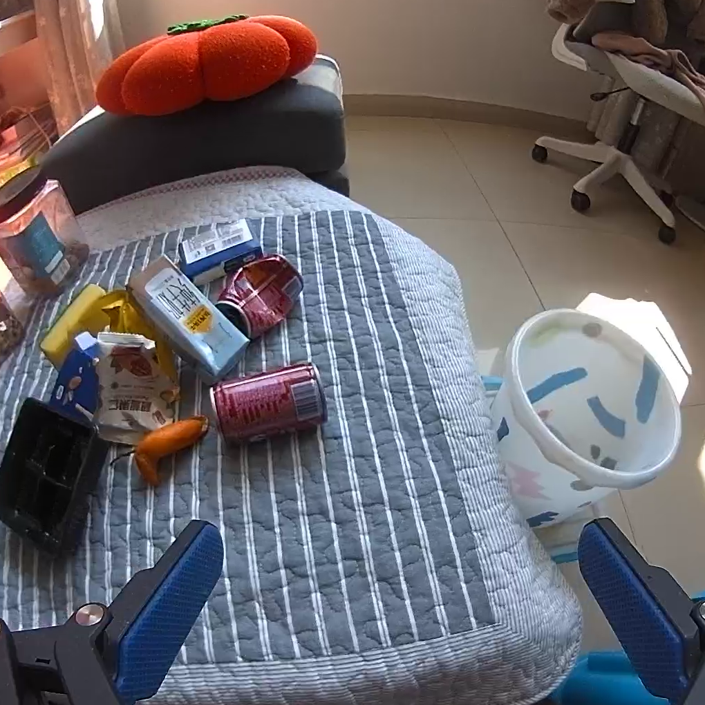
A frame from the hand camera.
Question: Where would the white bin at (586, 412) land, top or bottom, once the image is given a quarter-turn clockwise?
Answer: bottom

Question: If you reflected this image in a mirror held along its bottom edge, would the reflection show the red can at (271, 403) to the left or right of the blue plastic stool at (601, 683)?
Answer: left

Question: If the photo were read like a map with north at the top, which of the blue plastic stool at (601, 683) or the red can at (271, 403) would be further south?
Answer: the blue plastic stool

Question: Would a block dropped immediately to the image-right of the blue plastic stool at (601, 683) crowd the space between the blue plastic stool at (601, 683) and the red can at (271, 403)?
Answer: no

